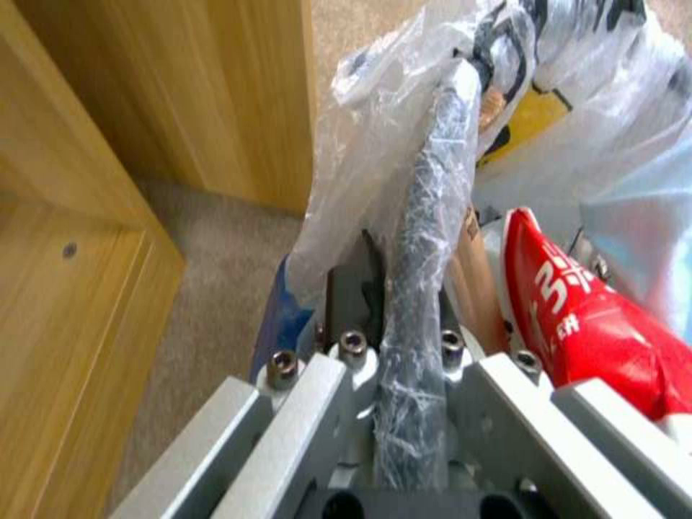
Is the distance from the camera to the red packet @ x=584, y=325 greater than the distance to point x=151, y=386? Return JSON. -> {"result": false}
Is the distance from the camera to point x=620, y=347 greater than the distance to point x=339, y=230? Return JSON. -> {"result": false}
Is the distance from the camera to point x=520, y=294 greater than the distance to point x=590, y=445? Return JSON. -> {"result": true}
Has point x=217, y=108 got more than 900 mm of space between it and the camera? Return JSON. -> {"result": false}
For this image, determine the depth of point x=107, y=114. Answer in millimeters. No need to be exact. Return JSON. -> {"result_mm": 412}
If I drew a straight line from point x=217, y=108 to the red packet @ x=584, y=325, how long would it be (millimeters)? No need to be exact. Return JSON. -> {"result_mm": 359}
